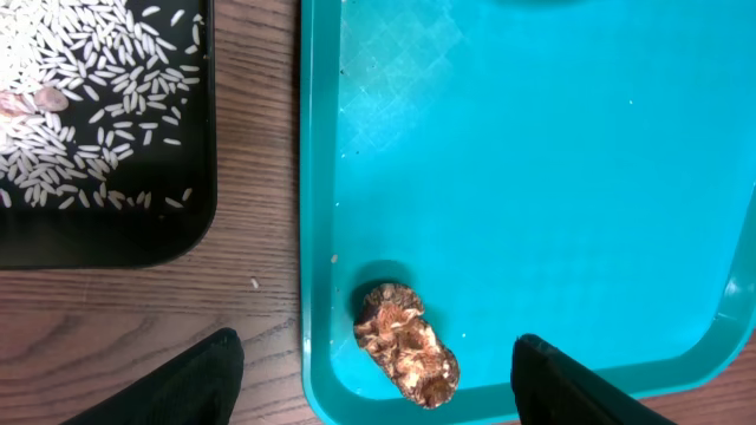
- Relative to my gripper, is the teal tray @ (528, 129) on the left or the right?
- right
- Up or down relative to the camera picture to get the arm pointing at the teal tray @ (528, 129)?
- up
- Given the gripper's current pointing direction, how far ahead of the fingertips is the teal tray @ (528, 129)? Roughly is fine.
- 12 centimetres
